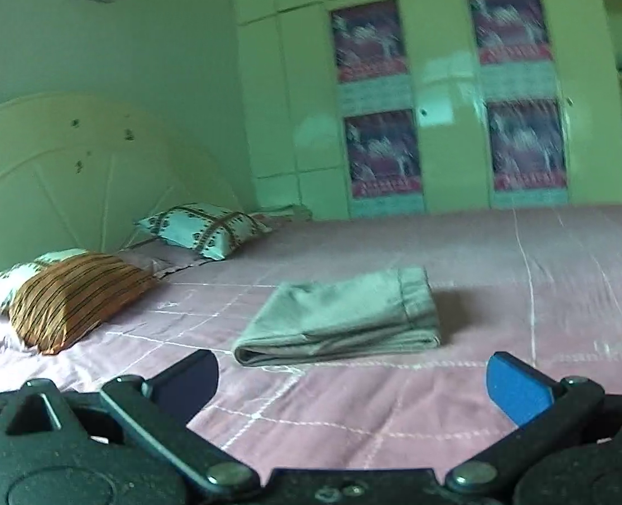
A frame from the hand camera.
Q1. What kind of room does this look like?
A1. It looks like a bedroom.

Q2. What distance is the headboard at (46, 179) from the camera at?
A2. about 1156 millimeters

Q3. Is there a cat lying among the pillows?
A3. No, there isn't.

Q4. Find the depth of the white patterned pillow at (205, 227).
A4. about 1295 millimeters

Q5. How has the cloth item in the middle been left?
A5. Neatly folded

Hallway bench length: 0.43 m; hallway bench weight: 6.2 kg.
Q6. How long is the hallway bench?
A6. The hallway bench is 0.43 m long.

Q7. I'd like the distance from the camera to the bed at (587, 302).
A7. about 527 millimeters

